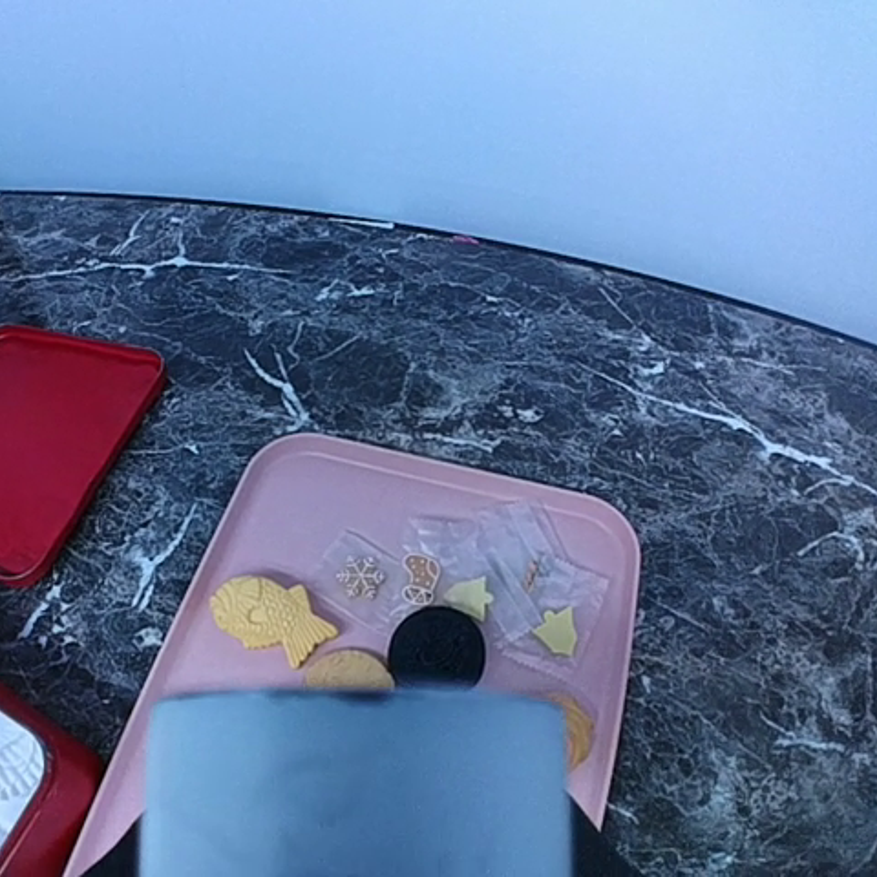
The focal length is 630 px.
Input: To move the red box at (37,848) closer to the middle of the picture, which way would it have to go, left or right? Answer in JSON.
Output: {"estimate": "right"}
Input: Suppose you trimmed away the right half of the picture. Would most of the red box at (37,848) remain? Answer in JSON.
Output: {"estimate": "yes"}
